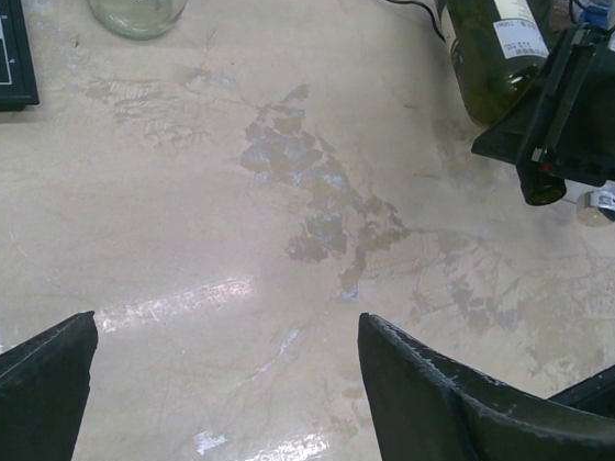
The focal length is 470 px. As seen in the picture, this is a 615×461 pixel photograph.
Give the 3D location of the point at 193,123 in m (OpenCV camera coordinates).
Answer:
(-0.093, -0.086, 0.376)

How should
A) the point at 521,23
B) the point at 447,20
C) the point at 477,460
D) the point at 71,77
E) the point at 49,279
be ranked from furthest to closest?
the point at 447,20 > the point at 521,23 > the point at 71,77 > the point at 49,279 > the point at 477,460

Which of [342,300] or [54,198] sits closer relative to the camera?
[54,198]

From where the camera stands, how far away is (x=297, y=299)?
0.37 meters

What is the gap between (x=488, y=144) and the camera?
0.41 metres

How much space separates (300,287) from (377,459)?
141 millimetres

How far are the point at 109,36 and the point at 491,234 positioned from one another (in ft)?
1.32

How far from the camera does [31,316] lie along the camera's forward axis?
273 millimetres

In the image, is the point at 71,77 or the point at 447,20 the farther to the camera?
the point at 447,20

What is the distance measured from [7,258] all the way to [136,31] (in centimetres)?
21.1

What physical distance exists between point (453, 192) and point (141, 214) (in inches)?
12.37

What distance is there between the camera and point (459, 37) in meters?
0.46

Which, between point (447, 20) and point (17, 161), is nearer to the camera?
point (17, 161)

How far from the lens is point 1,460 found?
81 mm

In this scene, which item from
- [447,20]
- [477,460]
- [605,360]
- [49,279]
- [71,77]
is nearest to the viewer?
[477,460]

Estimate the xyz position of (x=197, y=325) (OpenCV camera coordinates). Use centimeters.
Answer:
(-7.8, 6.7, 32.3)

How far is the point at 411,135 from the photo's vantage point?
496mm

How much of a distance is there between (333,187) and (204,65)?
6.03 inches

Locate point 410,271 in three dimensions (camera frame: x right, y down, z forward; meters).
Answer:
(0.090, 0.037, 0.435)

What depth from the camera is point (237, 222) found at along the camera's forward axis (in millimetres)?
366

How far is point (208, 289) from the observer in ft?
1.10

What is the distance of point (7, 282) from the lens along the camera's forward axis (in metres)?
0.27

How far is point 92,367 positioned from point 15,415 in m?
0.21
